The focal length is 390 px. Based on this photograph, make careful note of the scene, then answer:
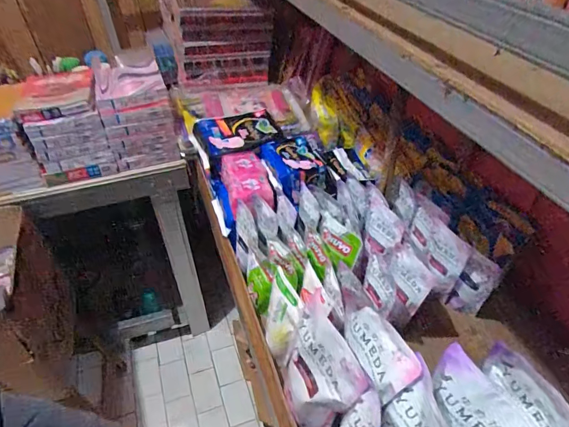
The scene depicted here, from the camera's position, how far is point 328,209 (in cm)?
73.0

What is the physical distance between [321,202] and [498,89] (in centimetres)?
40.1

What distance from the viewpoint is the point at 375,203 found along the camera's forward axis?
72.7cm

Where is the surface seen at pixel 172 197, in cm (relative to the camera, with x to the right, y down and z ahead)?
(-31.6, -4.6, 109.7)

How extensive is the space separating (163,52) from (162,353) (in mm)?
1099

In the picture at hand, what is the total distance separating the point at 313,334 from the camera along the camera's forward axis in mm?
479

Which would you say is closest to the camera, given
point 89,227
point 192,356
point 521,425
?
point 521,425

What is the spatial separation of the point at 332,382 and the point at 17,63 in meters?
1.506

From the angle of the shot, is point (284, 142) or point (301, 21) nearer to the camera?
point (284, 142)

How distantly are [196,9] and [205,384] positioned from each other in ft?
3.996

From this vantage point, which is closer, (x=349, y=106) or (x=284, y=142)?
(x=284, y=142)

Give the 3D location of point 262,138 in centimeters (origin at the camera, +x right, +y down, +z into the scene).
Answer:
(-4.8, -16.0, 85.0)

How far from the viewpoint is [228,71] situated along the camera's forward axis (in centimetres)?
114.9

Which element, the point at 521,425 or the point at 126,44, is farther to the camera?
the point at 126,44

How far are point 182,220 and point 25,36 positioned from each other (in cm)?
88.3

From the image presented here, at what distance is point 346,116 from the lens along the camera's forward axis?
0.982 metres

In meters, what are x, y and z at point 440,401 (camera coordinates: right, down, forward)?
(0.180, 0.217, 0.449)

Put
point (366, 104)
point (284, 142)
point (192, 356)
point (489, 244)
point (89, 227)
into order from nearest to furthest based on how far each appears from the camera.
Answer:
1. point (489, 244)
2. point (284, 142)
3. point (366, 104)
4. point (89, 227)
5. point (192, 356)

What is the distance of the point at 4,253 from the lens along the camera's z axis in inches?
38.57

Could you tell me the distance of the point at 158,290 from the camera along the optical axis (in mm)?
1370

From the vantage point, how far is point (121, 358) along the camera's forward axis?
1.400m

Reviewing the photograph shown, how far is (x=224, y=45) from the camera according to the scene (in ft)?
3.652

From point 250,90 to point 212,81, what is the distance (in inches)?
4.52
